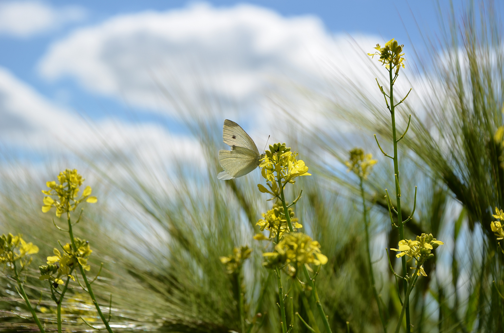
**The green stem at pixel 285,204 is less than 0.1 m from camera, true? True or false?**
False.

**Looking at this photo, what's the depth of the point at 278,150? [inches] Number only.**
10.4

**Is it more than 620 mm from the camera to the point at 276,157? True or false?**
False.

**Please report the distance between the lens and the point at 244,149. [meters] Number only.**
0.352

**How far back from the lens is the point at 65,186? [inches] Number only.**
11.7

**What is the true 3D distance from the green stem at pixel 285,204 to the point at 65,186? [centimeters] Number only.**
13.6

